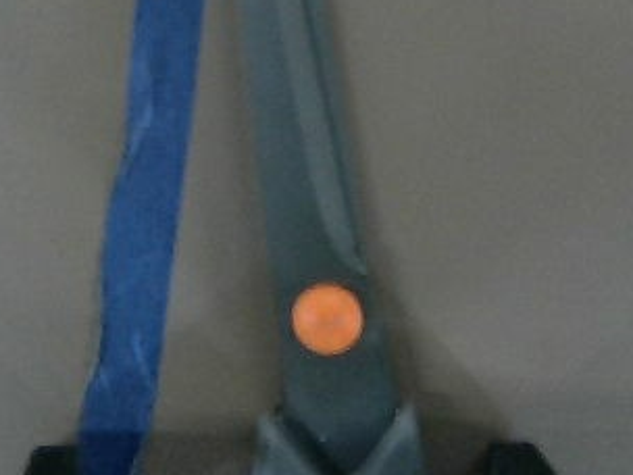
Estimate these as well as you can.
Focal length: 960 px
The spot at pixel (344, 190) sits 14.4 centimeters from the camera.
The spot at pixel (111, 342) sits 14.8 centimeters from the camera.
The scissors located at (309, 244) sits 14.3 centimeters from the camera.
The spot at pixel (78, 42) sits 13.7 centimeters from the camera.
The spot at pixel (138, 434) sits 15.2 centimeters from the camera.
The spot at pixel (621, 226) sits 15.1 centimeters from the camera.
